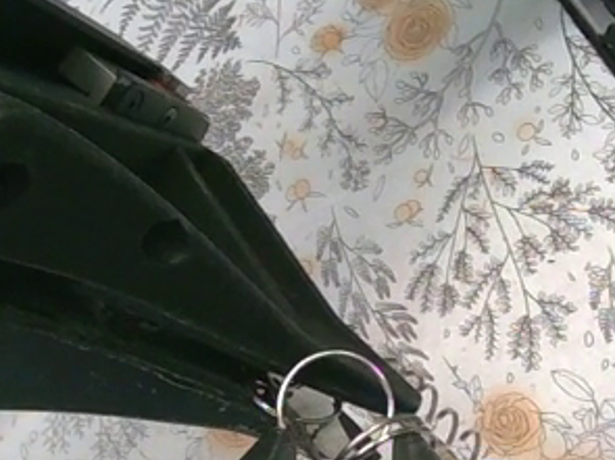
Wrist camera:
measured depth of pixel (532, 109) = 39 cm.
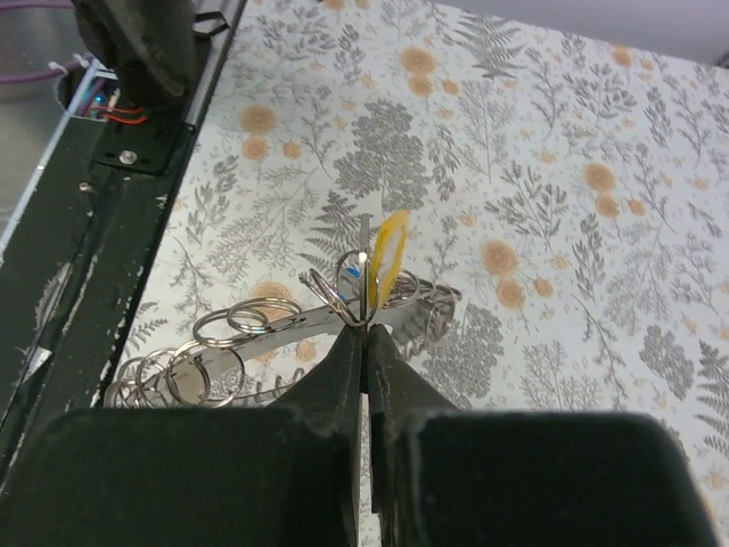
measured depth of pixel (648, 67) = 62 cm.
